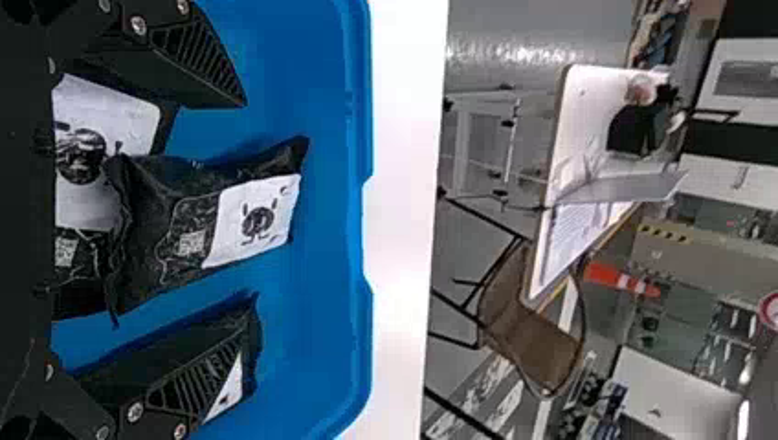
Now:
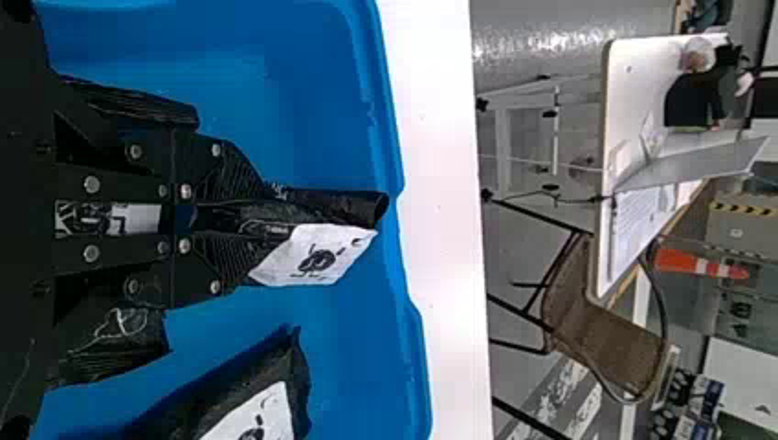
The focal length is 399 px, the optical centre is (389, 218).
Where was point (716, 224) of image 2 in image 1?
[640, 245]
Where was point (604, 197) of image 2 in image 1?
[546, 207]
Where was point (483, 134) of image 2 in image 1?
[446, 132]
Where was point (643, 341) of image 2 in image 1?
[563, 344]
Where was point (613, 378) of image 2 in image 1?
[534, 375]
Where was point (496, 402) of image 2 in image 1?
[427, 390]
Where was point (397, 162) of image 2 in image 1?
[369, 150]
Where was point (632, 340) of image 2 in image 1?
[554, 342]
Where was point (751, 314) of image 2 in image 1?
[657, 328]
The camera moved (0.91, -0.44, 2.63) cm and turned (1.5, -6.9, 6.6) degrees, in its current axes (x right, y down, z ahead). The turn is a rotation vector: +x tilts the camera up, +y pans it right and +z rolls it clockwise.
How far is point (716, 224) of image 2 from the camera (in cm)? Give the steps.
In image 1: (640, 245)
Lens distortion: small
Corrected for the turn = (640, 245) rotated by (-1.5, 6.9, -6.6) degrees = (716, 224)
Shift in x = 716 - 716 = 0 px, too small to triangulate
Depth by eye ≈ 646.3 cm
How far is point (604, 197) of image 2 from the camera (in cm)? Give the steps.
In image 1: (546, 207)
Lens distortion: small
Corrected for the turn = (546, 207) rotated by (-1.5, 6.9, -6.6) degrees = (602, 195)
Shift in x = 602 - 604 = -2 px, too small to triangulate
Depth by eye ≈ 87.1 cm
